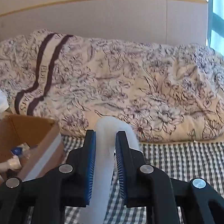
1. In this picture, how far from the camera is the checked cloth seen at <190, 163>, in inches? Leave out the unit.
20.4
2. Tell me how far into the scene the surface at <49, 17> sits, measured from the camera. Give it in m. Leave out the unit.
1.280
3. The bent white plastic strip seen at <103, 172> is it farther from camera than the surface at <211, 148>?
no
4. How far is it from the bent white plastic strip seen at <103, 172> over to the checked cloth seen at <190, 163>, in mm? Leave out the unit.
486
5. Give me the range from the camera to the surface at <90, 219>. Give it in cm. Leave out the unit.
12.4
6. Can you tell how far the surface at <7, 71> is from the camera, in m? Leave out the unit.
0.901
